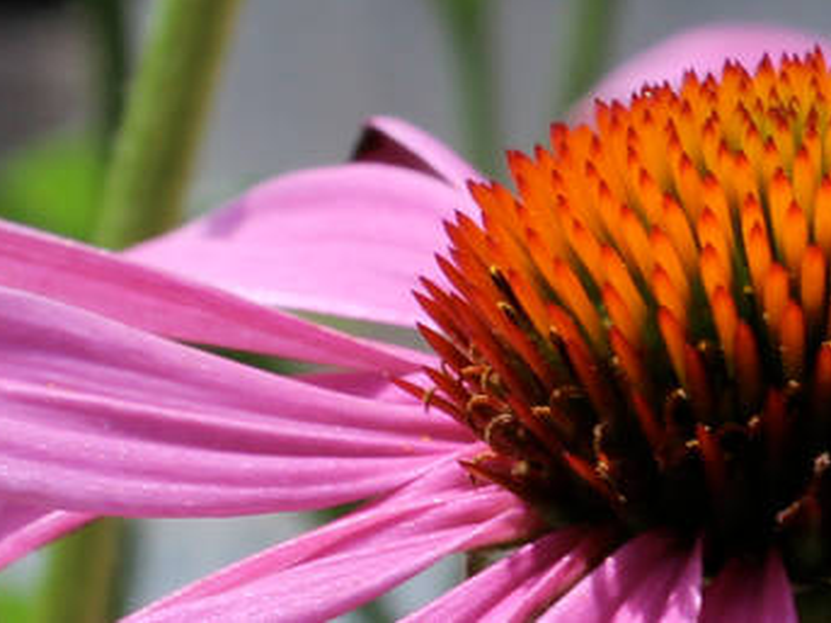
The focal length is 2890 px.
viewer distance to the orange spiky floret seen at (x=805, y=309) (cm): 12.6
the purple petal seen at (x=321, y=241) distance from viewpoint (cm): 14.1
